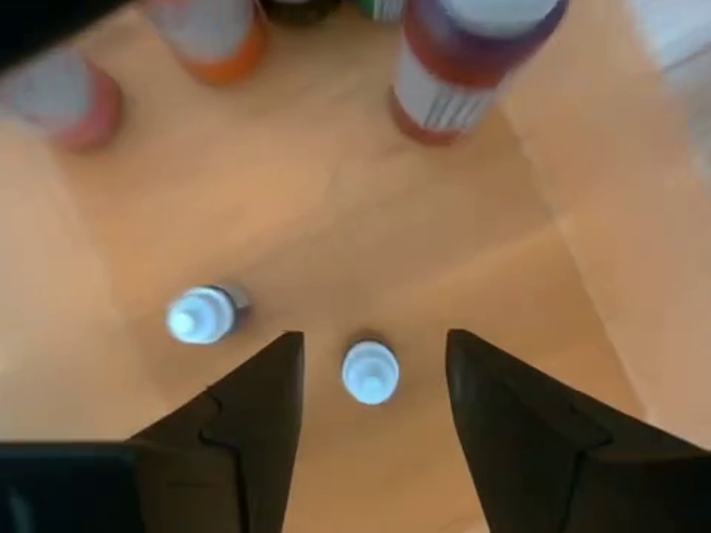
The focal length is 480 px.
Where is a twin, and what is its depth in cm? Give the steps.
Pixel: (203, 314)
Edges: (207, 286), (207, 344)
Size in pixels = 344 - 286 = 58 px
Real size: about 1.8 cm
Depth = focal length * real size / size in pixels = 480 * 1.8 / 58 = 14.9 cm
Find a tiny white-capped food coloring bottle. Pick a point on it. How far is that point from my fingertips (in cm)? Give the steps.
Where the fingertips would meet: at (379, 355), depth: about 11.0 cm
Tiny white-capped food coloring bottle: at (368, 372), depth: about 14.1 cm
Ahead = object depth - fingertip depth = 14.1 - 11.0 = 3.1 cm
Right of the fingertips: about 0.0 cm
Down from the fingertips: about 1.1 cm
Distance = sqrt(ahead^2 + right^2 + down^2) = sqrt(3.1^2 + 0.0^2 + 1.1^2) = 3.3 cm
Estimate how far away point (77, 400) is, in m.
0.188
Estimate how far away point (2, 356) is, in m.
0.189
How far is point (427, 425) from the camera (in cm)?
18.0
